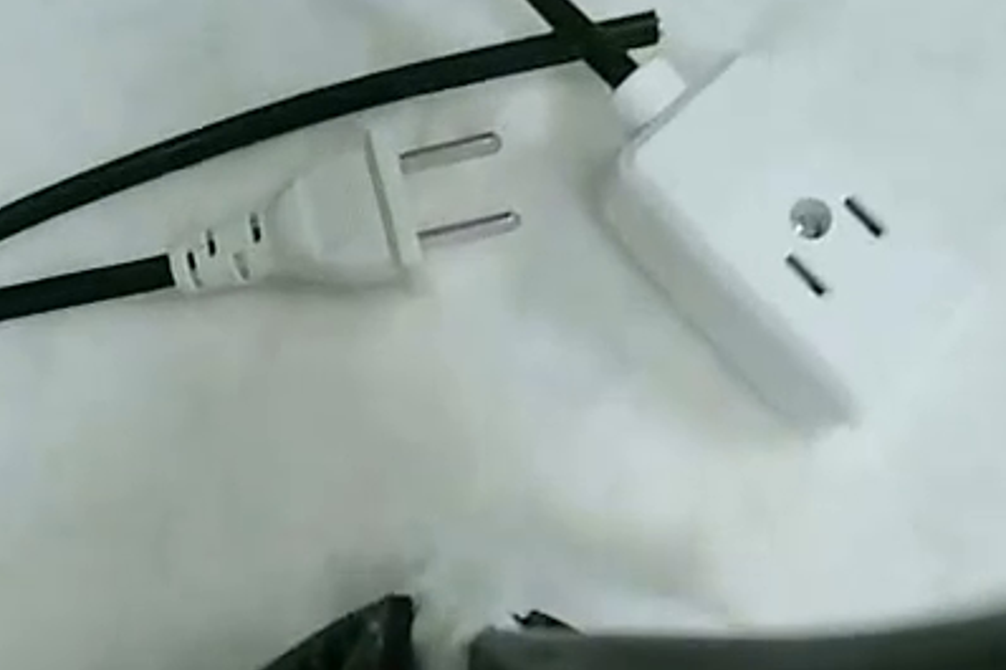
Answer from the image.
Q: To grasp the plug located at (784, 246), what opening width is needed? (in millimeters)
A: It's about 33 mm across.
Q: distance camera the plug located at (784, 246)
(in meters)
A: Looks like 0.159 m.
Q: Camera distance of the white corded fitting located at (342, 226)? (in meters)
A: About 0.177 m.
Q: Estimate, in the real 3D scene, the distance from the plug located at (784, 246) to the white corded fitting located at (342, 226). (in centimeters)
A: My estimate is 6.7 cm.
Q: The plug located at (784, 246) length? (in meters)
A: Estimated 0.060 m.
